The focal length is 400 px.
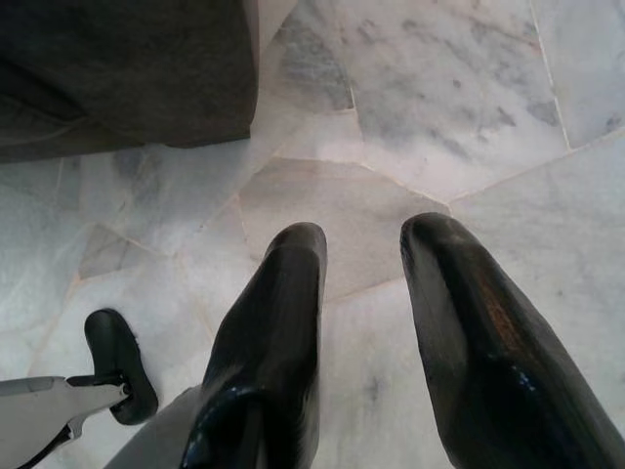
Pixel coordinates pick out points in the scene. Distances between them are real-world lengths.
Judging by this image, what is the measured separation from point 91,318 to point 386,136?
22.50 inches

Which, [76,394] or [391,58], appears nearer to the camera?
[76,394]

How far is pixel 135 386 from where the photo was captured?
616 mm

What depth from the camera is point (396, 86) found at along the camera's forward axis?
66.4 centimetres

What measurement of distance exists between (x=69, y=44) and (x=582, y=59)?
73.4 centimetres

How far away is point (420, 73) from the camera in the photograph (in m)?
0.66

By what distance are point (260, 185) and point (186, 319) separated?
25.5 centimetres

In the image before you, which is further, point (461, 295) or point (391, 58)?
point (391, 58)

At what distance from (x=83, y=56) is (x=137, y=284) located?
432 millimetres

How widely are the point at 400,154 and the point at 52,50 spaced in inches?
19.45

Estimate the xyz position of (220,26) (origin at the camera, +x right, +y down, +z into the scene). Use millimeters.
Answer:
(-73, -158, 314)

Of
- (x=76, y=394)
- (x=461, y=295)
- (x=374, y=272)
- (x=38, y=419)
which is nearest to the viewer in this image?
(x=461, y=295)

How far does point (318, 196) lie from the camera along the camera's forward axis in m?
0.66

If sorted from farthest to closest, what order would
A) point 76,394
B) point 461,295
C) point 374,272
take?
point 374,272
point 76,394
point 461,295

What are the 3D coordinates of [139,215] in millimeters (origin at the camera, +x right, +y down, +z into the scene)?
(-295, -17, 670)

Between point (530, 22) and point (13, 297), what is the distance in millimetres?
997

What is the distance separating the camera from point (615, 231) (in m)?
0.63

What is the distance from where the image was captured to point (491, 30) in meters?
0.66

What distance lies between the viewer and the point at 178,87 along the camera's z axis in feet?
1.30

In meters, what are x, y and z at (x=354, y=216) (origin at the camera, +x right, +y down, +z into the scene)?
(0.069, -0.015, 0.650)

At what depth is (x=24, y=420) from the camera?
0.40 metres

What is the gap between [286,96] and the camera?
672 millimetres
